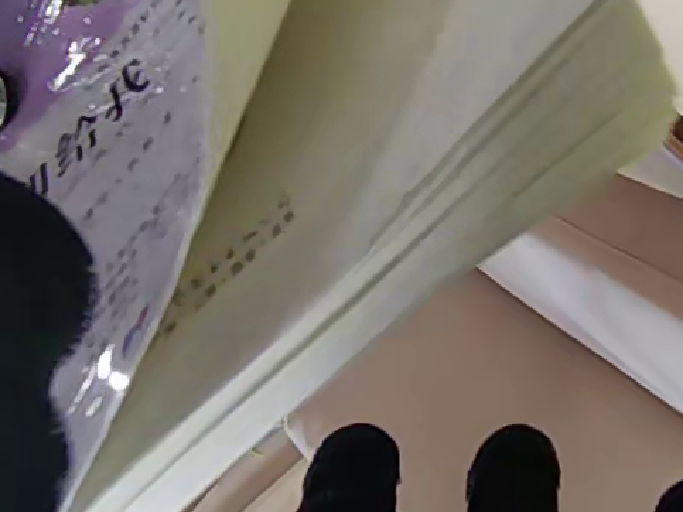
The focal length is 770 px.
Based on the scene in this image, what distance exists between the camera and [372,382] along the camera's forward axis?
0.658m

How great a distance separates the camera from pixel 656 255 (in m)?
0.530

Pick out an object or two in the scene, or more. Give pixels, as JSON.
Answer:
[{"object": "fanned pages", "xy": [443, 82]}]

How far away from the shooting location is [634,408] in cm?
52.5

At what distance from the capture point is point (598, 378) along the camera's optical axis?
55.4 centimetres

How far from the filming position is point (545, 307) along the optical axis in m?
0.604

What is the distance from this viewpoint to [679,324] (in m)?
0.499

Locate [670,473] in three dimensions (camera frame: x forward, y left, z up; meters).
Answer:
(0.481, -0.215, -0.144)

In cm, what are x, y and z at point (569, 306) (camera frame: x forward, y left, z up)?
(58.3, -17.7, -4.0)

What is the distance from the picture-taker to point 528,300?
629 mm

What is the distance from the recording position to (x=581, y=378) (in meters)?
0.562
